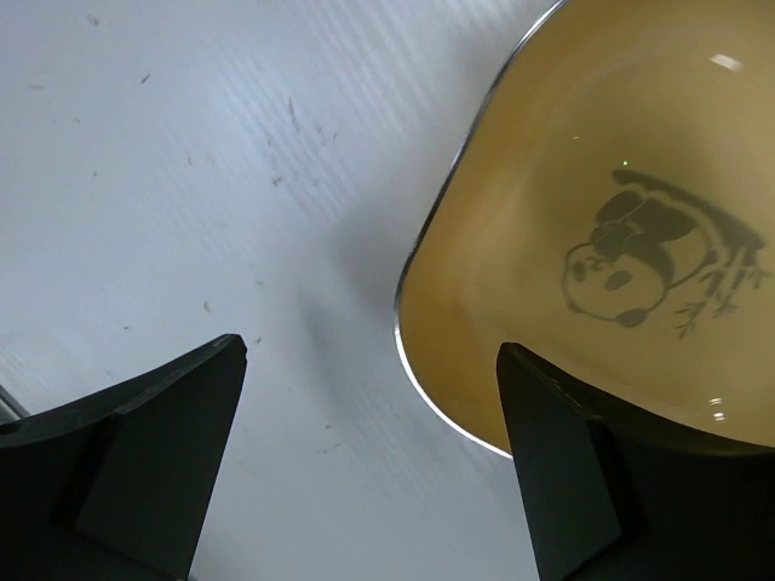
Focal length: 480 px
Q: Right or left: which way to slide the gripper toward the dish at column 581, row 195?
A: It's right for the dish at column 581, row 195.
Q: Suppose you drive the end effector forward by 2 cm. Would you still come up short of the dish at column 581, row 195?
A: yes
